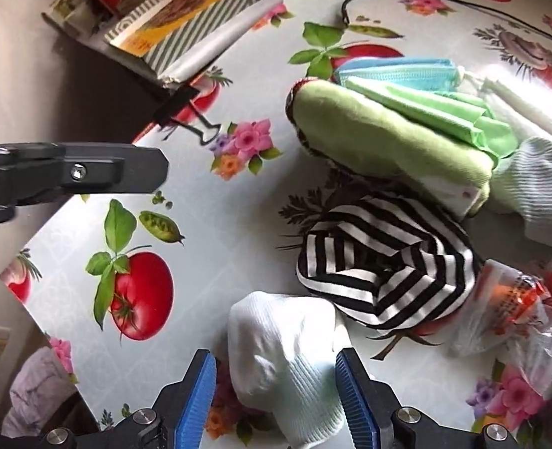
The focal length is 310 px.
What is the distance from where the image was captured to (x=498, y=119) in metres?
0.151

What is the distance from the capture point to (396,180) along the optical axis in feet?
0.517

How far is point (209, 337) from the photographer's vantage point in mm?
183

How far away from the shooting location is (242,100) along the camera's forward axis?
248mm

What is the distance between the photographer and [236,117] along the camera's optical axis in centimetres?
24.3

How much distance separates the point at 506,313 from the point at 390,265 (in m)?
0.067

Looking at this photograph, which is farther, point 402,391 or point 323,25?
point 323,25

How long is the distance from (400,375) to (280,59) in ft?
0.870

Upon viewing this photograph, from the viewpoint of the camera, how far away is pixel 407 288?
0.138 m

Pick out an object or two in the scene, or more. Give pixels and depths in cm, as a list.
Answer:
- white rolled sock (288,362): 12.2 cm
- crinkled plastic bag (518,307): 10.9 cm
- black-and-white striped sock (384,261): 15.0 cm

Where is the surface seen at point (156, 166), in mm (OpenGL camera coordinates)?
(-47, 25, -116)

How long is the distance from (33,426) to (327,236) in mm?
730

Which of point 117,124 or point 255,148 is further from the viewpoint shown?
point 117,124

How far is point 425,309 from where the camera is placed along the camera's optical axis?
133mm

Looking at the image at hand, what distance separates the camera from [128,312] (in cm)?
21.1

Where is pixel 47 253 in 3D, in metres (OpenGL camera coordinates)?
(-0.218, -0.018, -0.234)

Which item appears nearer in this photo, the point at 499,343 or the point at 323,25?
the point at 499,343

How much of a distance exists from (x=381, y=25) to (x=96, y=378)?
1.324ft
